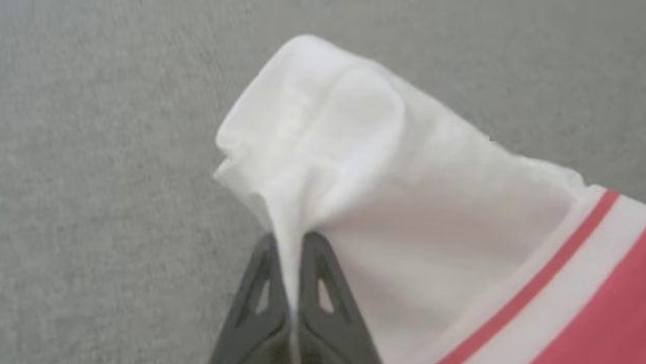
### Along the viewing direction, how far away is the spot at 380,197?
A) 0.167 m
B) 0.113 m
B)

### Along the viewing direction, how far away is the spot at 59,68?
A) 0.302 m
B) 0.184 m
B)

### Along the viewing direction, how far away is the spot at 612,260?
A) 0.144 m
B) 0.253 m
A)

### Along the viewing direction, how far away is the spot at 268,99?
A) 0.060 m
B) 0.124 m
B)

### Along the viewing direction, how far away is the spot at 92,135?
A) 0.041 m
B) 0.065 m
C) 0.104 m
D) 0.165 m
D)

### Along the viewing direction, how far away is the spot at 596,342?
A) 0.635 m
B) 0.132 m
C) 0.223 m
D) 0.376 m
B)

